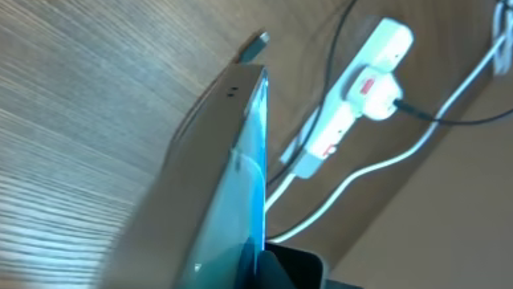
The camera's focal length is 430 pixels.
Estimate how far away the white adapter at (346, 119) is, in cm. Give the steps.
Physical size ≈ 20.7 cm
Opposite edges: (303, 178), (411, 32)
Apparent size = √((411 − 303)² + (178 − 32)²) = 182 px
Depth = focal length × physical size / apparent size = 430 × 20.7 / 182 = 48.9 cm
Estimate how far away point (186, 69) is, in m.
0.353
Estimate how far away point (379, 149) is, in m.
0.663
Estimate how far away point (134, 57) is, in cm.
31.9
